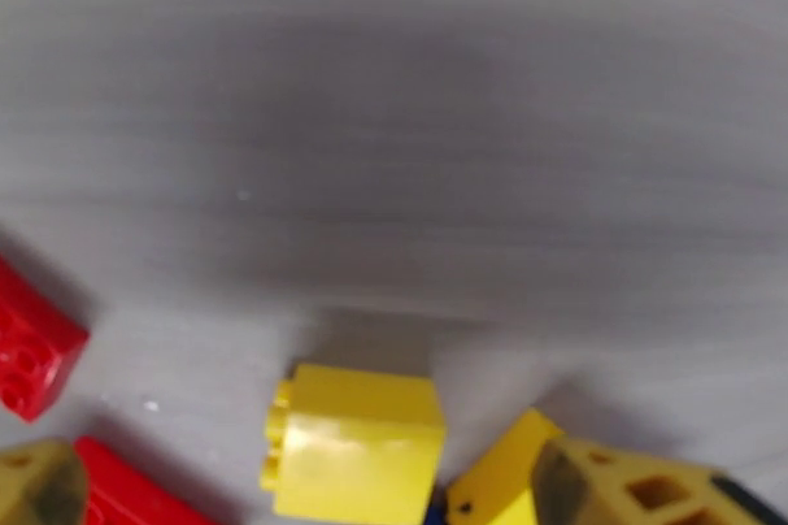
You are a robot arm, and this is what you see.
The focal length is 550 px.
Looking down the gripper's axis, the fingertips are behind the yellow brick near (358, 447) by 0.022 metres.
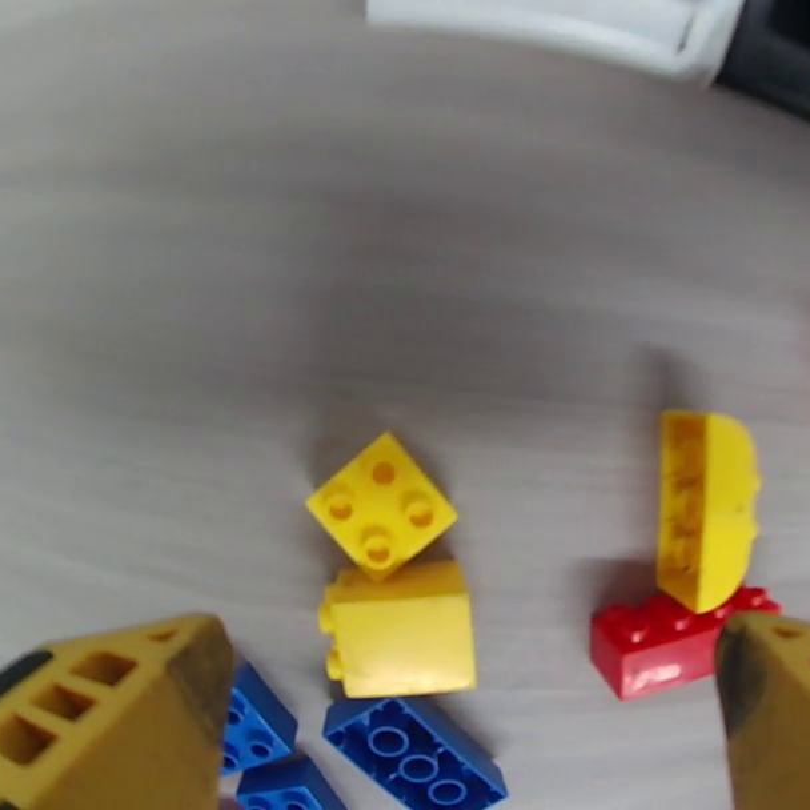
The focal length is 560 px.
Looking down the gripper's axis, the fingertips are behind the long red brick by 0.039 metres.
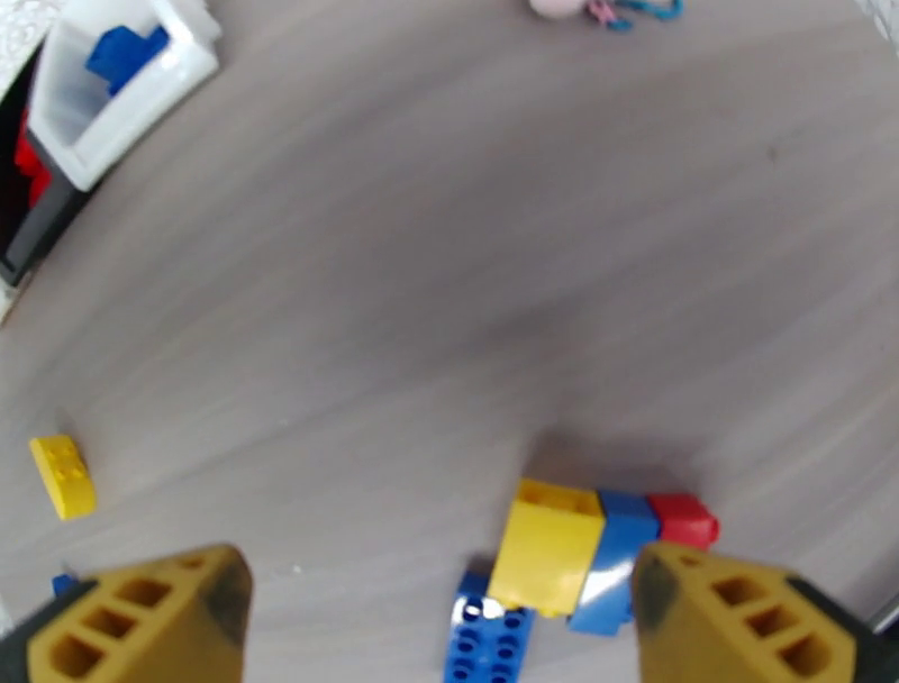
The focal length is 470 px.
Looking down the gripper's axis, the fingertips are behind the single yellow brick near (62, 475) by 0.094 metres.
